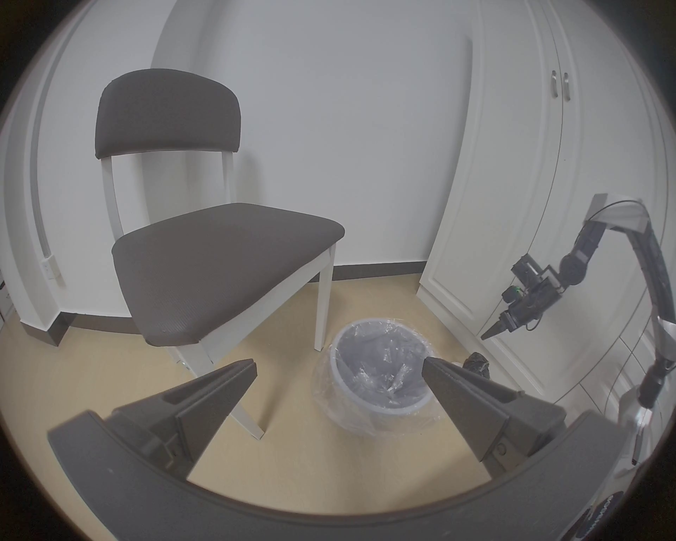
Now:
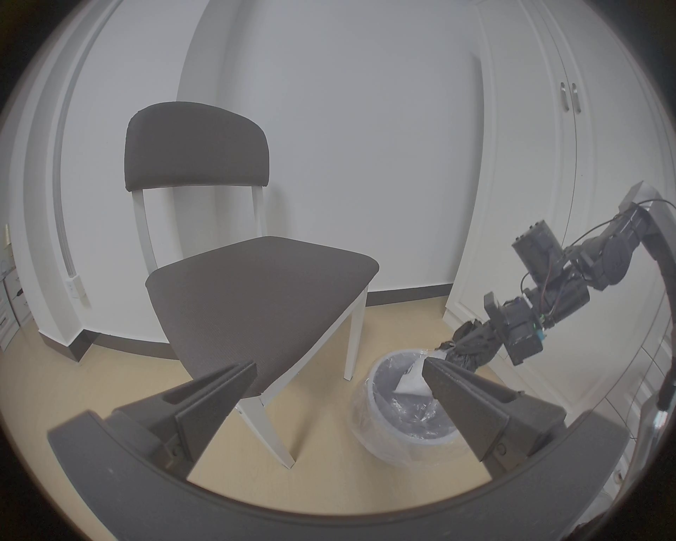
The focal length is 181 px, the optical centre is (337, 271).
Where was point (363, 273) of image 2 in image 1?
[326, 235]
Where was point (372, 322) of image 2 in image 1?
[345, 295]
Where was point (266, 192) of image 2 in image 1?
[237, 159]
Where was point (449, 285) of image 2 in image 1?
[423, 263]
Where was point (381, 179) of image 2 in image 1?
[359, 151]
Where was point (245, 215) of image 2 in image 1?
[216, 183]
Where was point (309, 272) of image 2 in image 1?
[270, 233]
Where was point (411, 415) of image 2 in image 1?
[378, 385]
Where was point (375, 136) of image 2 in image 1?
[355, 107]
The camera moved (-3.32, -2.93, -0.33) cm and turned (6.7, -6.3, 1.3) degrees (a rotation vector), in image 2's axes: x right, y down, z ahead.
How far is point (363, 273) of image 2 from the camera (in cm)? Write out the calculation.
Same point in image 1: (326, 235)
Lens distortion: small
With the camera's turn undone = (326, 235) rotated by (-6.7, 6.3, -1.3) degrees = (345, 257)
Disparity in x = 345 - 363 = -18 px
Pixels from centre = 345 - 337 = 8 px
Depth = (focal length * move right - pixels from centre * move ahead) / disparity = (181 * (-3.32) - 8 * (-0.33)) / (-18) = (-600.92 - (-2.64)) / (-18) = -598.28 / (-18) = 33.2 cm
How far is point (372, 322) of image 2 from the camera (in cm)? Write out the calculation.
Same point in image 1: (345, 295)
Lens distortion: small
With the camera's turn undone = (345, 295) rotated by (-6.7, 6.3, -1.3) degrees = (366, 317)
Disparity in x = 366 - 372 = -6 px, too small to triangulate
Estimated depth: about 86.7 cm
